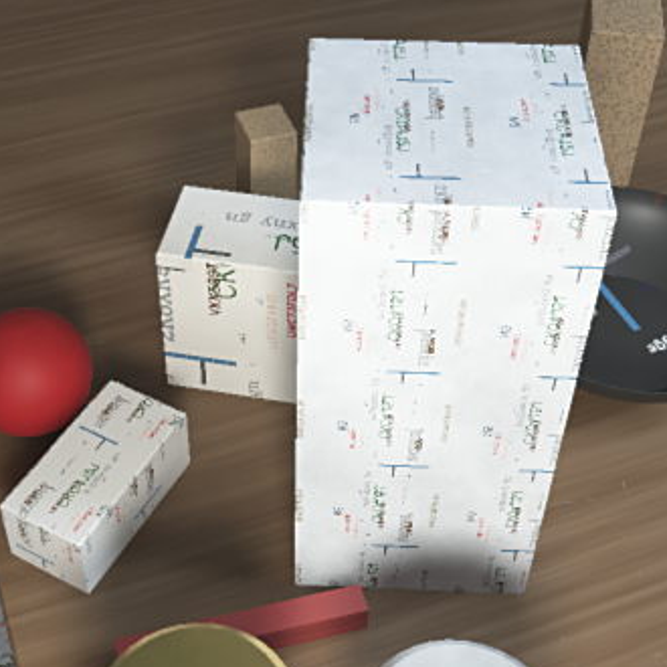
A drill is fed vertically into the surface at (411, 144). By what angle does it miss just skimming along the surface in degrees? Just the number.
90
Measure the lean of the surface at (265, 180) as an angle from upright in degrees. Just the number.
0
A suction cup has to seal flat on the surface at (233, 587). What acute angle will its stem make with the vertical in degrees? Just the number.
0
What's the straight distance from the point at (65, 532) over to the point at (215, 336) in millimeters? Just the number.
134
